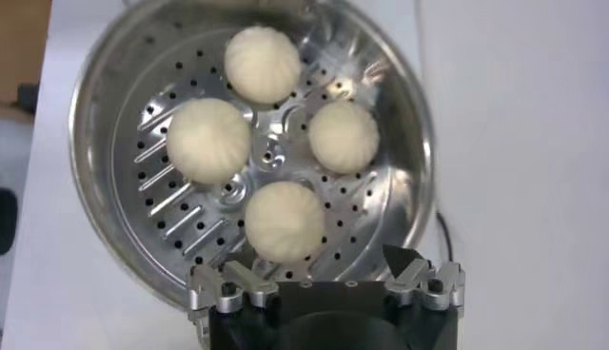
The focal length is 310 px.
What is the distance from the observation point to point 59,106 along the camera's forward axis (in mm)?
406

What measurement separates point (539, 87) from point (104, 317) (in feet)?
2.847

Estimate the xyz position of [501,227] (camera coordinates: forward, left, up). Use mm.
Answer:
(564, -354, -85)

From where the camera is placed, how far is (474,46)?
0.625 metres

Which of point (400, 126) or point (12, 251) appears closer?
point (400, 126)

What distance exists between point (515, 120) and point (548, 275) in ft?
0.985

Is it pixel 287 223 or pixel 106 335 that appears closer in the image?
pixel 287 223

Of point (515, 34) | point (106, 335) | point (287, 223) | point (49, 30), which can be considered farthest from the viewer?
point (515, 34)

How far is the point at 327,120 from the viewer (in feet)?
1.024

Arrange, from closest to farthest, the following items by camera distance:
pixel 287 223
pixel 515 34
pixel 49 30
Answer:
pixel 287 223
pixel 49 30
pixel 515 34

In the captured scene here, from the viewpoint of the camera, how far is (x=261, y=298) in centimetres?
14.9

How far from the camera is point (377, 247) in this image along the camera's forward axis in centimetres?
32.2

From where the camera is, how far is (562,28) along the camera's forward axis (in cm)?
70.9

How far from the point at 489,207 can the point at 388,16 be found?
40.0cm

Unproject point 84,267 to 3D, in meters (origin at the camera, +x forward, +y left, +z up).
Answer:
(0.380, 0.273, -0.106)

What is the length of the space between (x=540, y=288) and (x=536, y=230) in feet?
0.342

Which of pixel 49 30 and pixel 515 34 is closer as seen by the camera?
pixel 49 30

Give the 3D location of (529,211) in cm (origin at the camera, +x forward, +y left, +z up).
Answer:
(58.8, -42.1, -5.8)

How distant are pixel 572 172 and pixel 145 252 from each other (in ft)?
2.556

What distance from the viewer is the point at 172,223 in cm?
28.2

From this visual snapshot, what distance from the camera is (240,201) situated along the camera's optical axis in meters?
0.304

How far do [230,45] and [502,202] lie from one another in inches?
21.32

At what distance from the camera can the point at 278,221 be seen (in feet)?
0.863
